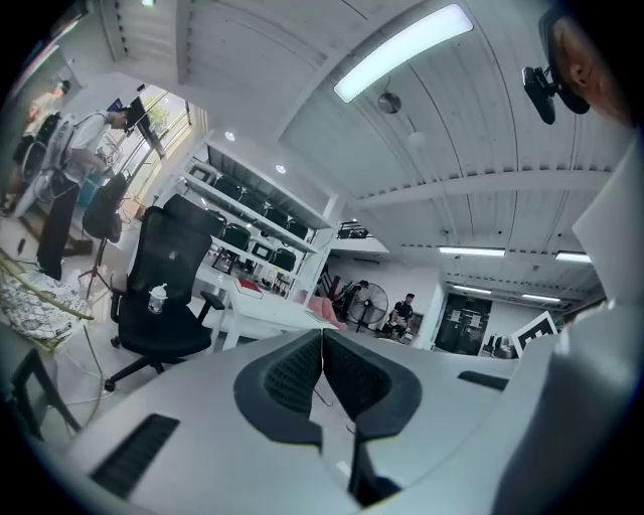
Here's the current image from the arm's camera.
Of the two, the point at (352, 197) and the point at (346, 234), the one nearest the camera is the point at (352, 197).
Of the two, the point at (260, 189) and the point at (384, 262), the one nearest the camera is the point at (260, 189).
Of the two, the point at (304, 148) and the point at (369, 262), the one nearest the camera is the point at (304, 148).
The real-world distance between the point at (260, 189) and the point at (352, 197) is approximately 1.91 meters.
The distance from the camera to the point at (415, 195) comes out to 2.13 meters.
